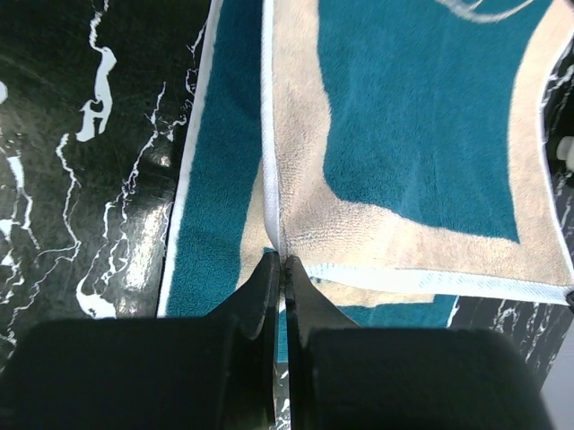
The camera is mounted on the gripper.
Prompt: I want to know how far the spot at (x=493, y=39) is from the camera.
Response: roughly 0.323 metres

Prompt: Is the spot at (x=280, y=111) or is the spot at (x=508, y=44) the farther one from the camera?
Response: the spot at (x=508, y=44)

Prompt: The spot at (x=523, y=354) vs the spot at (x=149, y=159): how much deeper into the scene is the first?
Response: roughly 0.360 metres

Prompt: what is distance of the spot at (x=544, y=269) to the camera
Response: roughly 0.315 metres

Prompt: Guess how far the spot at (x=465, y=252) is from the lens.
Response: roughly 0.306 metres

